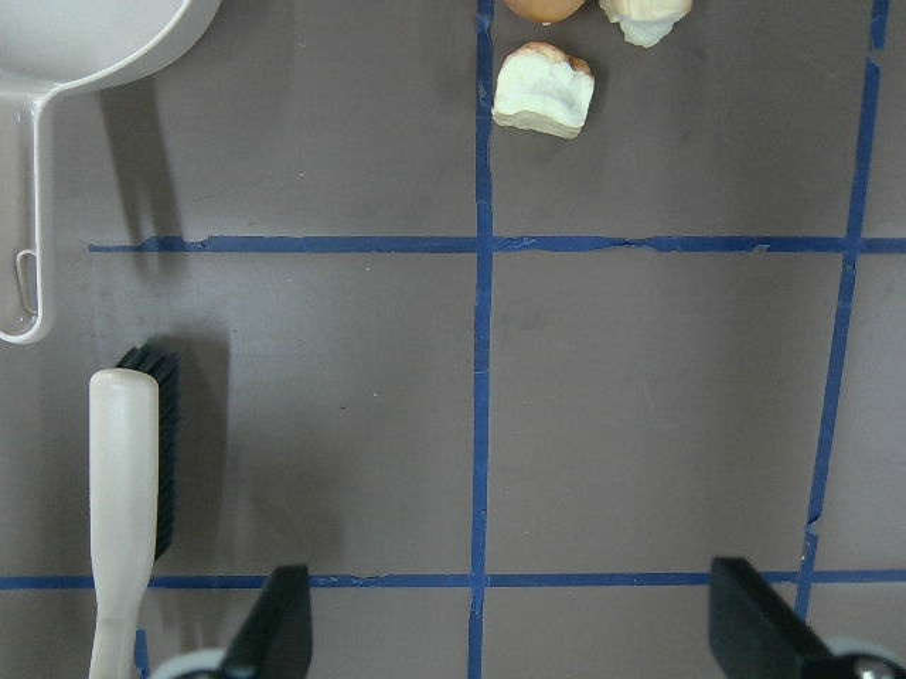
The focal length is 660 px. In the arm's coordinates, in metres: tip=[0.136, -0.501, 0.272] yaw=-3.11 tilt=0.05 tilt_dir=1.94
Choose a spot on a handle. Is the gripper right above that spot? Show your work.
Handle: at (26, 258)
Spot straight below the gripper: (468, 361)
Error right in the image ≈ -0.234 m
Error up in the image ≈ 0.076 m
Image right, in the arm's axes = (cos(yaw), sin(yaw)) = (cos(-3.11), sin(-3.11)) = (-1.000, -0.032)
Image up, in the arm's axes = (-sin(yaw), cos(yaw)) = (0.032, -1.000)
Move = error right × image right + error up × image up = -0.234 × (-1.000, -0.032) + 0.076 × (0.032, -1.000) = (0.236, -0.069) m
New position = tip + move = (0.136, -0.501) + (0.236, -0.069) = (0.372, -0.570) m
Distance to move = √(0.236² + (-0.069)²) = 0.246 m
Lined up (within 0.02 m)? 0.246 ≥ 0.02, so no
